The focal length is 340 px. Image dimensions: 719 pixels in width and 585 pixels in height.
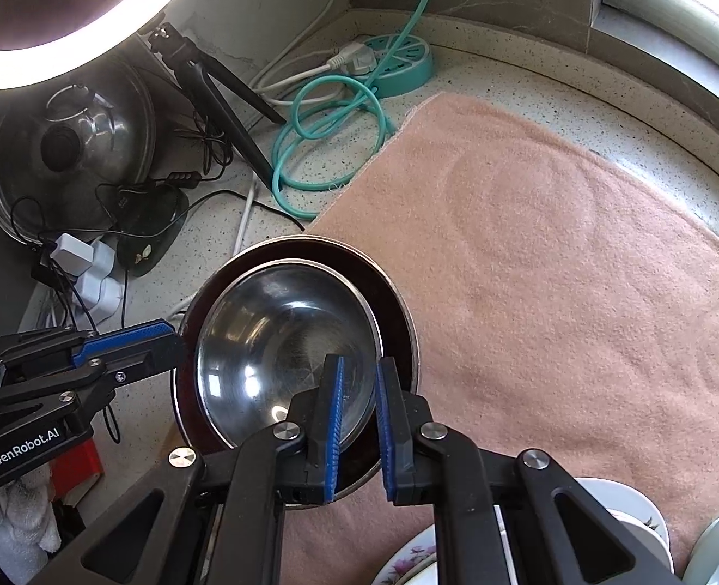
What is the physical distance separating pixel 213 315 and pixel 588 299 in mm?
231

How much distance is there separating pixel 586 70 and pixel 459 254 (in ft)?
0.93

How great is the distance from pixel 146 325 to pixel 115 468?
11.37 inches

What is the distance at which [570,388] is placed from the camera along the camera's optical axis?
0.17m

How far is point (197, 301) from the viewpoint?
179 mm

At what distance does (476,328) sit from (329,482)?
0.16 m

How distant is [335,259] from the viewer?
169 millimetres

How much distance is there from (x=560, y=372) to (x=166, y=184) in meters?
0.48

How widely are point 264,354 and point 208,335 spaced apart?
0.04m

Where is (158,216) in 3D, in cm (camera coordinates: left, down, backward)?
(25.7, -9.5, -36.7)

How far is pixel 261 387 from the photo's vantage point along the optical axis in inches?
7.35

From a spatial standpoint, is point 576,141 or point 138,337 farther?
point 576,141

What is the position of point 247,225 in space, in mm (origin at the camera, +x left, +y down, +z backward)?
(115, -68, -329)

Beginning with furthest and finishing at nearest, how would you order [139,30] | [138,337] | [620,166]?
[620,166] > [139,30] > [138,337]

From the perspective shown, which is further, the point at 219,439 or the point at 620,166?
the point at 620,166

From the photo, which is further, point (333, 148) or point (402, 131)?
point (333, 148)

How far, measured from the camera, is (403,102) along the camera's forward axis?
13.02 inches

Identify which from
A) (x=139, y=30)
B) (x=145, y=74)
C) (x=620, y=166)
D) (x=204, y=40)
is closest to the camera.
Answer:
(x=139, y=30)

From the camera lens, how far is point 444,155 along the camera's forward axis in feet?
0.81

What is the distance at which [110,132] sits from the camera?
0.35 m

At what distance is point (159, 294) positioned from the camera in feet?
1.11

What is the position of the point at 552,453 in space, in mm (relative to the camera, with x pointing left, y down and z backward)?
(-116, 97, -161)

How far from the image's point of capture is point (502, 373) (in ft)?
0.61
